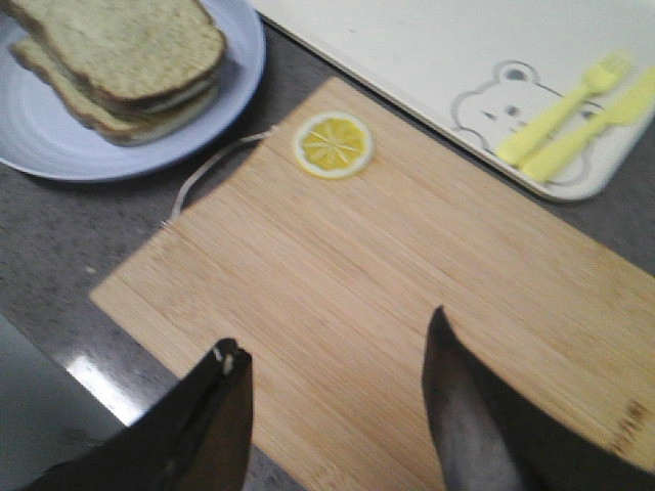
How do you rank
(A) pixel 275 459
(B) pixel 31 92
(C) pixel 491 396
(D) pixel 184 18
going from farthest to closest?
1. (B) pixel 31 92
2. (D) pixel 184 18
3. (A) pixel 275 459
4. (C) pixel 491 396

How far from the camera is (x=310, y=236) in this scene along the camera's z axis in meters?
0.337

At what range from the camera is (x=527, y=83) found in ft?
1.389

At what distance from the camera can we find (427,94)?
0.413 metres

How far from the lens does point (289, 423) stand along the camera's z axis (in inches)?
11.32

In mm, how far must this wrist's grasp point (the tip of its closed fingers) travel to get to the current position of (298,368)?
191

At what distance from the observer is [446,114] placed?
40.5 cm

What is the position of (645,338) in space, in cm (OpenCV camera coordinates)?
(20.1, 6.6, 31.9)

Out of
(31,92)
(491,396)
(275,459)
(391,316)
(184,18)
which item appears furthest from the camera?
(31,92)

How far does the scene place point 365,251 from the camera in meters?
0.335

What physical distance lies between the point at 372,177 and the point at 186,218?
132 mm

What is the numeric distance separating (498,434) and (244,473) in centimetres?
6.2

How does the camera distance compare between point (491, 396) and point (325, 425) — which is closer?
point (491, 396)

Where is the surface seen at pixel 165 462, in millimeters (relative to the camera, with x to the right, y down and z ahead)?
(-21, 30, 67)

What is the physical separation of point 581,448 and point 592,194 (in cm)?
36.1

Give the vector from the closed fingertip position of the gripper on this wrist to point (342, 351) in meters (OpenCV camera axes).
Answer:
(0.008, 0.039, 0.189)

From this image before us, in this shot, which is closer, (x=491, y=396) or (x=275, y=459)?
(x=491, y=396)

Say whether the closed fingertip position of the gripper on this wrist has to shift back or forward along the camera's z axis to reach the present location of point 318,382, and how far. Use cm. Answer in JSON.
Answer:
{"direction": "forward", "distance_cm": 18.1}

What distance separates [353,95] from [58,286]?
248mm

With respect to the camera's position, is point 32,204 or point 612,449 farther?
point 32,204

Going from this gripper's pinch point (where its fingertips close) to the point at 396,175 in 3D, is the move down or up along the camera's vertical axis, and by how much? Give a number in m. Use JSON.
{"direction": "up", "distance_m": 0.074}

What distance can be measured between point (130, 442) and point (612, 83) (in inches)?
18.50

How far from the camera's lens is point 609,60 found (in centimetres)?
43.3

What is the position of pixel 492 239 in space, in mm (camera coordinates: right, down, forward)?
(114, 4, 343)

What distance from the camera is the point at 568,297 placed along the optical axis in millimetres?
328

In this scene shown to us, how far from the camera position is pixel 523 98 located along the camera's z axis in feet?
1.364

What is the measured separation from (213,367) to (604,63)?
45.4 centimetres
